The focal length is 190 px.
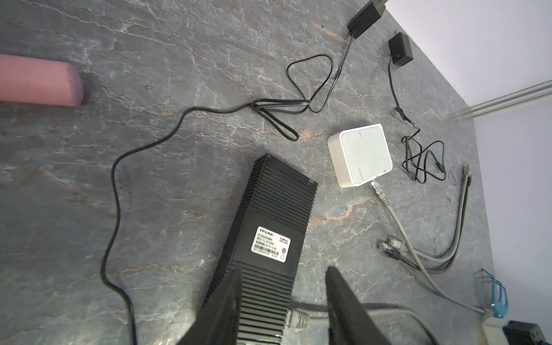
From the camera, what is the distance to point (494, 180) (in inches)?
23.96

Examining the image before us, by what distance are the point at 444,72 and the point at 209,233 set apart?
77.2 centimetres

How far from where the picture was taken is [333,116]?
28.1 cm

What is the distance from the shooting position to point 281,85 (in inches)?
9.37

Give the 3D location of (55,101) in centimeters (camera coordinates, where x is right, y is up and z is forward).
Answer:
(-14.0, 4.0, 12.1)

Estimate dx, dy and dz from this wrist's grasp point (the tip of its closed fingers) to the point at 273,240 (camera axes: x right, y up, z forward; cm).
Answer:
(-0.4, -0.8, 8.0)

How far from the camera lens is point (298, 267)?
212 millimetres

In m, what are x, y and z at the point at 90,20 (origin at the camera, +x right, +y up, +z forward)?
(-0.146, 0.108, 0.150)

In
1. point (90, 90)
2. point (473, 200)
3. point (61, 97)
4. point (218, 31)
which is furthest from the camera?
point (473, 200)

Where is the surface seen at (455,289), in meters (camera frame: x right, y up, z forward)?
(0.357, -0.228, 0.393)

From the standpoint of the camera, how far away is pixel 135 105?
0.156m

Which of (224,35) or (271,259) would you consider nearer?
(271,259)

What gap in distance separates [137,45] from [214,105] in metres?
0.074

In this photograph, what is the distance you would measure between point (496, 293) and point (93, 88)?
2.681ft

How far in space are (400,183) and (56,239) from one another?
42.2 cm

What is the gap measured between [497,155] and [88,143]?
0.971m

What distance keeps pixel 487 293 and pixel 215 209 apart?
0.691 meters

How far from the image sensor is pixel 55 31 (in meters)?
0.138

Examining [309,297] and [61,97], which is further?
[309,297]

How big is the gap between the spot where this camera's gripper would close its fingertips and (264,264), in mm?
77

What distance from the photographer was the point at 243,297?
0.498ft

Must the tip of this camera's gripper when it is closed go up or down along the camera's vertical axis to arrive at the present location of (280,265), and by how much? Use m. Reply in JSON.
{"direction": "down", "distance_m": 0.029}

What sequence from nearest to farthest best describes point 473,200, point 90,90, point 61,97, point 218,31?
point 61,97 → point 90,90 → point 218,31 → point 473,200

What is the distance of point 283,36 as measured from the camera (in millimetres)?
253

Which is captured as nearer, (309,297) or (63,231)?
(63,231)

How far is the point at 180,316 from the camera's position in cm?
15.0

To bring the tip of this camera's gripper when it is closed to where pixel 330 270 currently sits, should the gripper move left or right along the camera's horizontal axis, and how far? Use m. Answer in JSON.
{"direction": "right", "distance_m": 0.025}
